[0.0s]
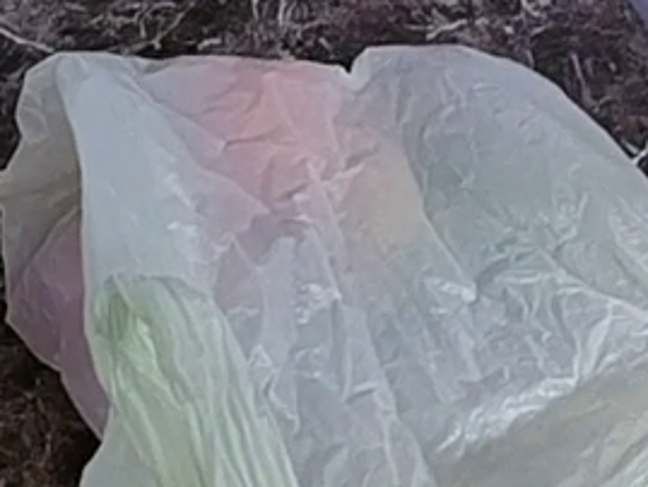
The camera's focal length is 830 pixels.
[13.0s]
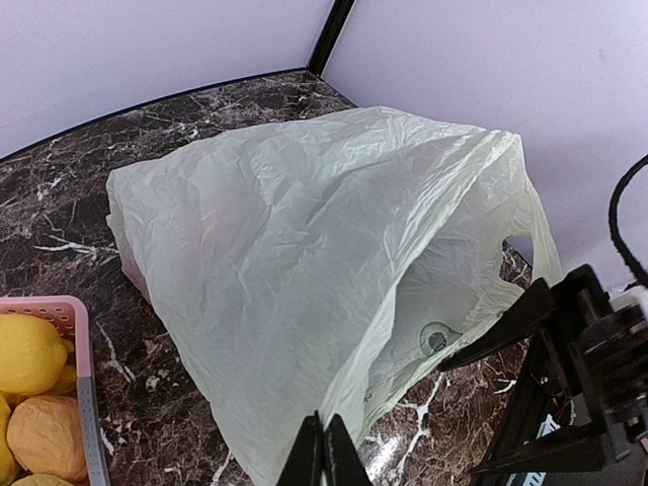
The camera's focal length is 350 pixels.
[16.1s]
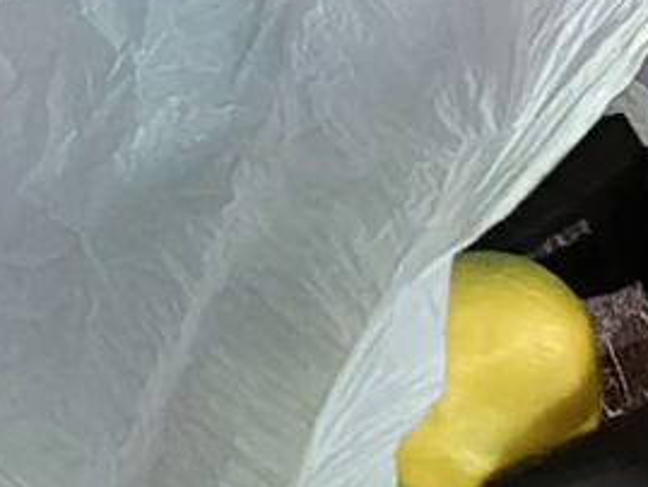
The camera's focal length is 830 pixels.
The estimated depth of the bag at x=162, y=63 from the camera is 18.3 centimetres.
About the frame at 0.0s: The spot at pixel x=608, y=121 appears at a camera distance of 58.5 centimetres.
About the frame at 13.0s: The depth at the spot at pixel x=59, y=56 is 32.8 centimetres.
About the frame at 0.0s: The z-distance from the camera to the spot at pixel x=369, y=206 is 31.4 centimetres.
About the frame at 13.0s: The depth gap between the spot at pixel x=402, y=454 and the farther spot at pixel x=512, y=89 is 22.1 centimetres.
